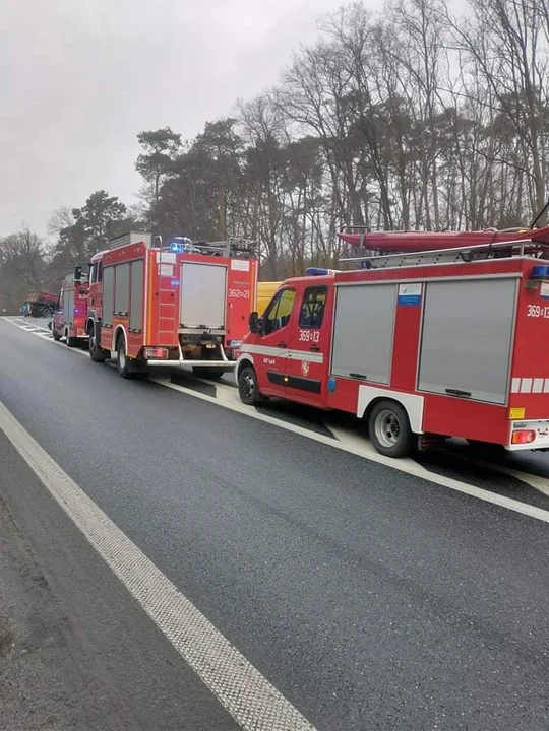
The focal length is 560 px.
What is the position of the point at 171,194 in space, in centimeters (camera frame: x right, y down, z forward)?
(-837, -1390, 4506)

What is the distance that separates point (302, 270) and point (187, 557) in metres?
29.5

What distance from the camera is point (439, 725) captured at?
7.89 ft

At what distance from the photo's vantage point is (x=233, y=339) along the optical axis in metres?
13.0

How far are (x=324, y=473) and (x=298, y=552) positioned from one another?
202cm

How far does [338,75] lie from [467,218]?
36.2ft

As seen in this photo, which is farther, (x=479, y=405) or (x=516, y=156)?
(x=516, y=156)

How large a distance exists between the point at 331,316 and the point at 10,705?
6.03 meters

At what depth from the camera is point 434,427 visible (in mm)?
6199

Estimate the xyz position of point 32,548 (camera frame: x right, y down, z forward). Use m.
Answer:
(-1.74, 1.32, 3.99)

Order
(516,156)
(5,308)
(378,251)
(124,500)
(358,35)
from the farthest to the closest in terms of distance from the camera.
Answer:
1. (5,308)
2. (358,35)
3. (516,156)
4. (378,251)
5. (124,500)

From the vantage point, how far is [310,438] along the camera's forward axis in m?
7.66

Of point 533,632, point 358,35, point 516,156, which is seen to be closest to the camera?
point 533,632

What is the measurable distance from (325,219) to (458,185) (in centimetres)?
984

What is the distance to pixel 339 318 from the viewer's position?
755 cm

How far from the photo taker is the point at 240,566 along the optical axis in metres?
3.86

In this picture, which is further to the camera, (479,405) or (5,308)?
(5,308)

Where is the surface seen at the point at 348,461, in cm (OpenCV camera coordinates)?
(87, 113, 654)

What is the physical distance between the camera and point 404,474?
6105 millimetres

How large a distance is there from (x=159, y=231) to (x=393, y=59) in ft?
84.2

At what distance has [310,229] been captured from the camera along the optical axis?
3616 cm

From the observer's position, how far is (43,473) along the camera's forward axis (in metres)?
5.72

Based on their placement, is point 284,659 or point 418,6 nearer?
point 284,659
